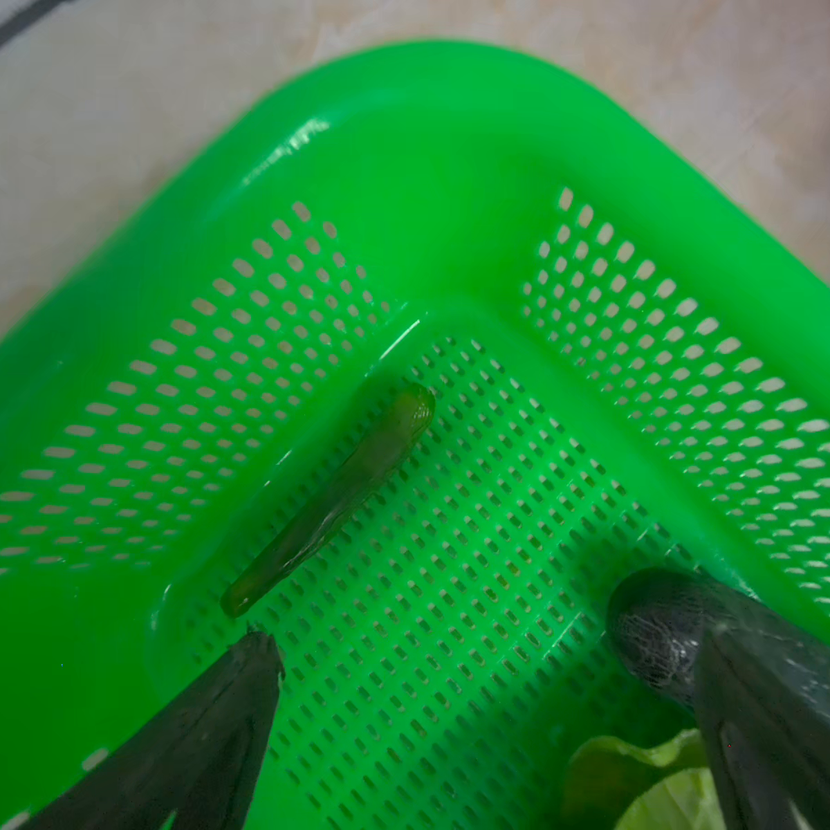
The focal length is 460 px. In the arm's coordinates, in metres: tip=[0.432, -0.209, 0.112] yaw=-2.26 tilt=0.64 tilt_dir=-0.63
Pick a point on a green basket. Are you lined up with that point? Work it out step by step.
Green basket: at (438, 223)
Where the gripper would land if it went straight down: (484, 571)
Offset right in the image ≈ -0.014 m
Offset up in the image ≈ 0.115 m
Image right, in the arm's axes = (cos(yaw), sin(yaw)) = (cos(-2.26), sin(-2.26)) = (-0.636, -0.772)
Image up, in the arm's axes = (-sin(yaw), cos(yaw)) = (0.772, -0.636)
Move = offset right × image right + offset up × image up = -0.014 × (-0.636, -0.772) + 0.115 × (0.772, -0.636) = (0.098, -0.062) m
Target = tip + move = (0.432, -0.209) + (0.098, -0.062) = (0.530, -0.271) m
Length of the move = √(0.098² + (-0.062)²) = 0.116 m
Lined up (within 0.02 m)? 0.116 ≥ 0.02, so no
